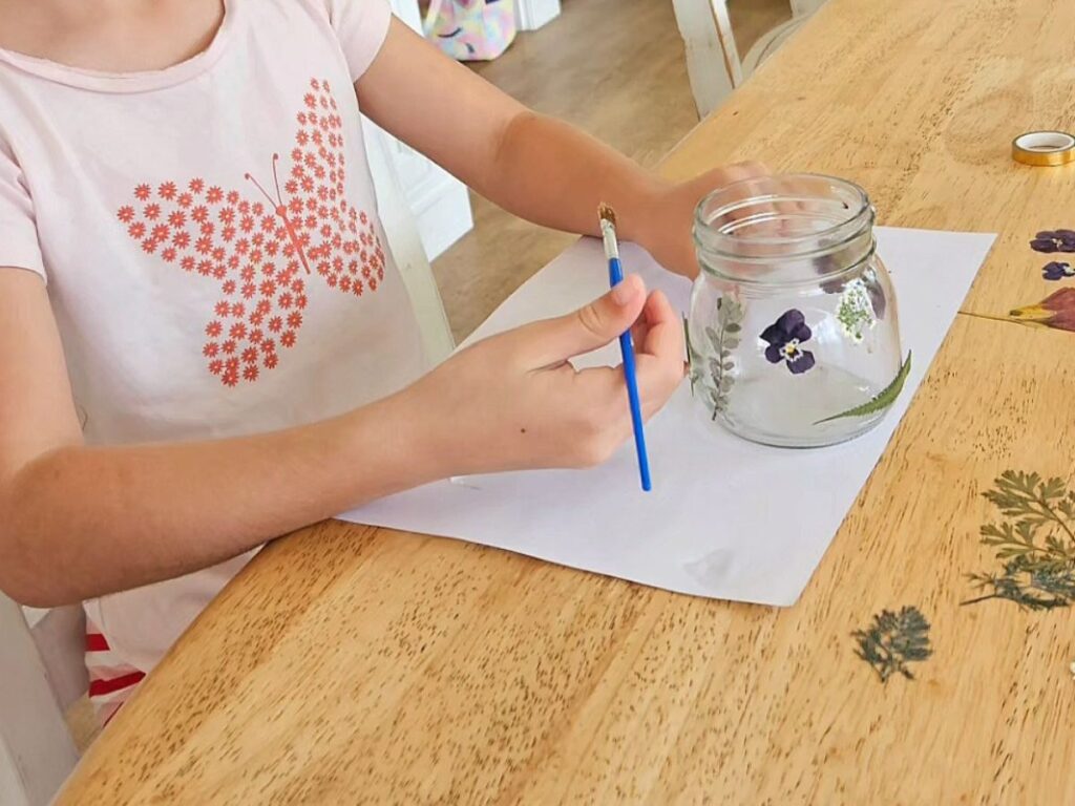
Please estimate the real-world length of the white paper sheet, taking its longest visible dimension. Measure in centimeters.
27.9 centimetres.
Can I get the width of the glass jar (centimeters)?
8.5 centimetres.
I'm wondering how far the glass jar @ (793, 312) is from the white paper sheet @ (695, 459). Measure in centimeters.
7.2 centimetres.
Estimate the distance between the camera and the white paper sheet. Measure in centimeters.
73.2 centimetres.
